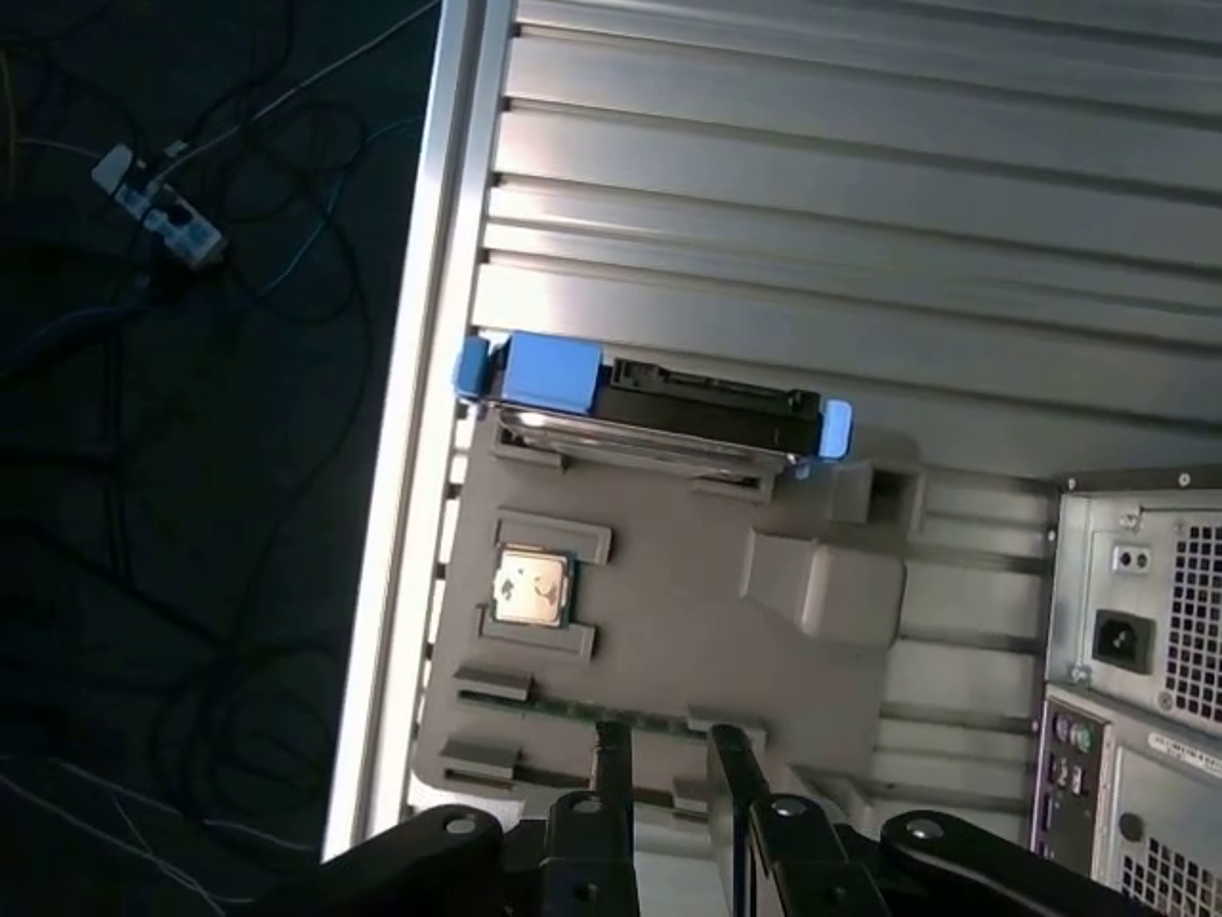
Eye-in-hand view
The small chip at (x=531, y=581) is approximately 3.4 cm in width.
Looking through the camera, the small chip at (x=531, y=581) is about 35.4 cm away.
